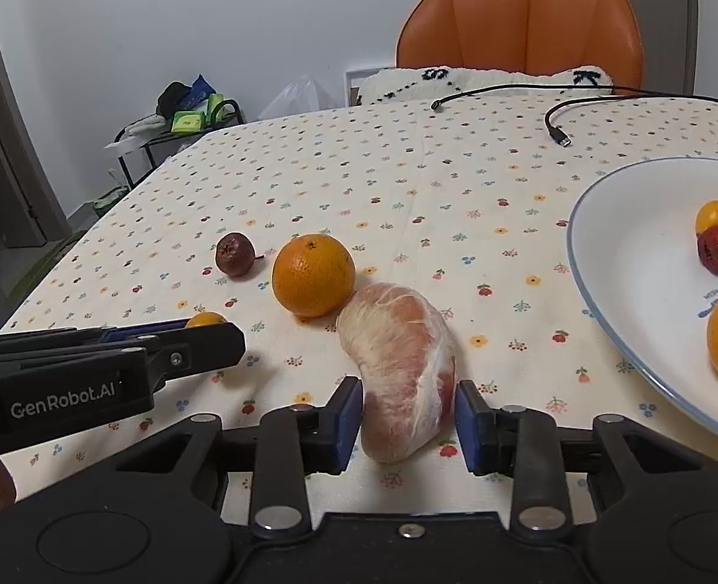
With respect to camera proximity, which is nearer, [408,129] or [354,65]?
[408,129]

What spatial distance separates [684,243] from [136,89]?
2.315m

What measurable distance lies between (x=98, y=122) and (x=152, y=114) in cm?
41.3

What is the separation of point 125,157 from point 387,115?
193.1 centimetres

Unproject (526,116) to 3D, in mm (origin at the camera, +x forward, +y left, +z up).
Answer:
(394, -160, 173)

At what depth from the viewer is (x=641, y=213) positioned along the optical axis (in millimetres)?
204

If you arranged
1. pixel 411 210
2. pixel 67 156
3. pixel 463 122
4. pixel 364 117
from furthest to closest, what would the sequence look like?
1. pixel 67 156
2. pixel 364 117
3. pixel 463 122
4. pixel 411 210

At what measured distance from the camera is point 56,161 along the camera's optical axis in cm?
222.4

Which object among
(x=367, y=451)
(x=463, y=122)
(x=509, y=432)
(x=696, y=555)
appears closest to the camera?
(x=696, y=555)

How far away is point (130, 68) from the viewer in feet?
5.867

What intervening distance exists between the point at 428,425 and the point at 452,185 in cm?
21.1

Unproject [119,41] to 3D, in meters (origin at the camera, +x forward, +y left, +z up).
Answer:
(1.699, 1.199, 1.177)

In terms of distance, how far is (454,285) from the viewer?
0.225 m

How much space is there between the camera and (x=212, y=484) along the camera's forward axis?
0.257 feet

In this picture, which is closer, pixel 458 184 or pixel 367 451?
pixel 367 451

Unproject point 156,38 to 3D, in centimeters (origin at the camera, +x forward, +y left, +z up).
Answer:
(166.8, 96.5, 113.5)

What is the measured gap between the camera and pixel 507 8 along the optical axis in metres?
0.706

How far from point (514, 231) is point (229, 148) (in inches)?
14.06

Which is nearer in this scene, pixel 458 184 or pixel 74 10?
pixel 458 184

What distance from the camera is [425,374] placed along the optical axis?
140 millimetres

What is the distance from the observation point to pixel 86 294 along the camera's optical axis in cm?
30.2

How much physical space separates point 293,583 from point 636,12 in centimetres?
182.0

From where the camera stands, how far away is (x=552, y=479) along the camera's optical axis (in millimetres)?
65
